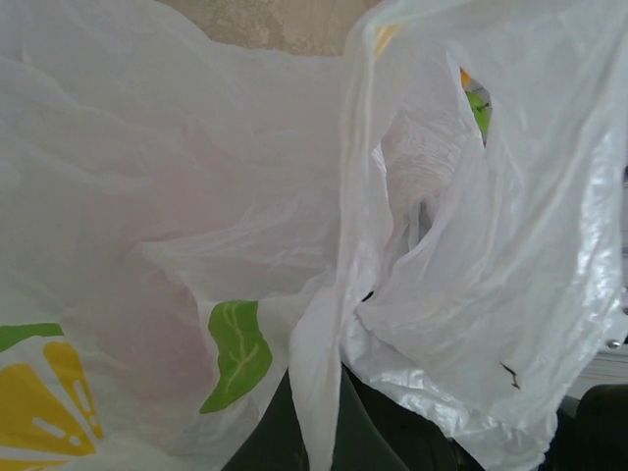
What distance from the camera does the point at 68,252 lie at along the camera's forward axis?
191 millimetres

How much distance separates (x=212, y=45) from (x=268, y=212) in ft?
0.461

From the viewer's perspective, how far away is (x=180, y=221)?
226 mm

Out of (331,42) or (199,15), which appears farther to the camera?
(331,42)

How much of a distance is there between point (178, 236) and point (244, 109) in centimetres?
11.9

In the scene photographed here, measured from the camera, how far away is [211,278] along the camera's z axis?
0.221m

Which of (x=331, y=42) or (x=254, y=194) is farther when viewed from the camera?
(x=331, y=42)

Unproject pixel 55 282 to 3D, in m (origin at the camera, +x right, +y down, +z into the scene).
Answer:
(-0.125, 0.024, 0.186)

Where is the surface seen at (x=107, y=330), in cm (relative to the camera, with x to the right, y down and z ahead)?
(-10.2, 4.9, 19.2)

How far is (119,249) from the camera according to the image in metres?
0.204

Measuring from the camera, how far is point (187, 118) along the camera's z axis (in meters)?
0.250

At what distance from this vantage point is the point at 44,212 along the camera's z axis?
0.187 meters

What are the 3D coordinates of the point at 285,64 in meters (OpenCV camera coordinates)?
(-0.023, -0.152, 0.344)

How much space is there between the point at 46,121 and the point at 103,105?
32 mm

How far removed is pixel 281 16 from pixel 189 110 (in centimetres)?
16.4

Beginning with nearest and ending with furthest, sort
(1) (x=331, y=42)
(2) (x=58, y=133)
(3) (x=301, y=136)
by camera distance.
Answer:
(2) (x=58, y=133), (3) (x=301, y=136), (1) (x=331, y=42)

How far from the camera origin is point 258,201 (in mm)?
261

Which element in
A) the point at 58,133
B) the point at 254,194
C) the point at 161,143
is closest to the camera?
the point at 58,133

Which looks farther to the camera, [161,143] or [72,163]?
[161,143]

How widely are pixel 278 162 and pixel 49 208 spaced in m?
0.146

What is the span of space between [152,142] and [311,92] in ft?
0.555

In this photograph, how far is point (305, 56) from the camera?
1.215ft

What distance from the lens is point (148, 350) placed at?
196mm
